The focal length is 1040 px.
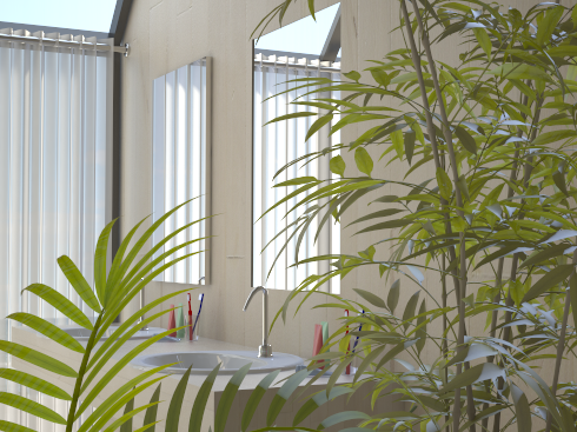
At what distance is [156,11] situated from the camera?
462cm

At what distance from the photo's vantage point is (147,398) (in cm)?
293

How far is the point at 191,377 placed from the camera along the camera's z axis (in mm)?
2763

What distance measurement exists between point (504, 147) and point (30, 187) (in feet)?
11.5

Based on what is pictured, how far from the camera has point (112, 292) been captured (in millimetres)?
1044

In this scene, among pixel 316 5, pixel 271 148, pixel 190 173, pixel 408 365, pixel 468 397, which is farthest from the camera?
pixel 190 173

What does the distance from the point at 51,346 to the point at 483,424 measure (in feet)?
8.86

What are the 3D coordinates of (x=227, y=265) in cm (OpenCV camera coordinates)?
(-22, 18, 383)

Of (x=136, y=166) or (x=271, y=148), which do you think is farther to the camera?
(x=136, y=166)

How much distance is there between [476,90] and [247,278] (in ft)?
7.68

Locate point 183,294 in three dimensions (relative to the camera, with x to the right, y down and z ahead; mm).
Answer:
(-424, 319, 4248)

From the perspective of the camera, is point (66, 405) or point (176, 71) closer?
point (176, 71)

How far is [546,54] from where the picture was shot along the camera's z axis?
115 centimetres

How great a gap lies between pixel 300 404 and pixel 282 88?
4.06 feet

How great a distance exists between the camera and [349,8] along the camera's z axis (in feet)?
9.92

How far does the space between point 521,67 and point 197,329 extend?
2710mm

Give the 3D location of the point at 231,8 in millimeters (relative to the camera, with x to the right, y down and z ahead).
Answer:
(-206, -757, 3839)

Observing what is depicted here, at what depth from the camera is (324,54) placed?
10.4 ft

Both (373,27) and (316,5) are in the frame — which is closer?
(373,27)

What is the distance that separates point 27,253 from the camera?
15.8ft

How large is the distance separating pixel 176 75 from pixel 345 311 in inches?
73.1

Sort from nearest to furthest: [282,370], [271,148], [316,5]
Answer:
[282,370] < [316,5] < [271,148]

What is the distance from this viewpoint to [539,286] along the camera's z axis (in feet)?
3.88
